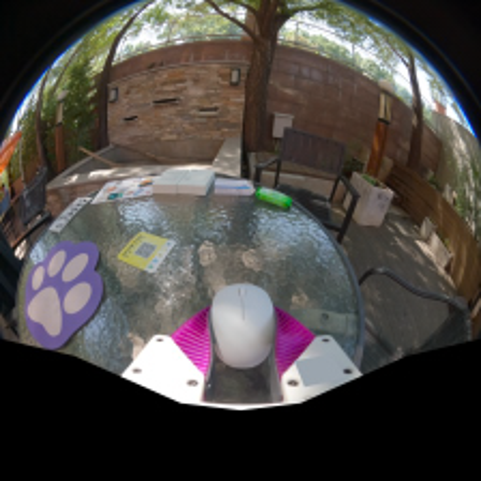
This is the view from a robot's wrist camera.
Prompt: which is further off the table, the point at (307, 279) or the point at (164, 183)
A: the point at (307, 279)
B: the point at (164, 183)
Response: B

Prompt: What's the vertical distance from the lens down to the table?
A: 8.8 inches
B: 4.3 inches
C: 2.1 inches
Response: A

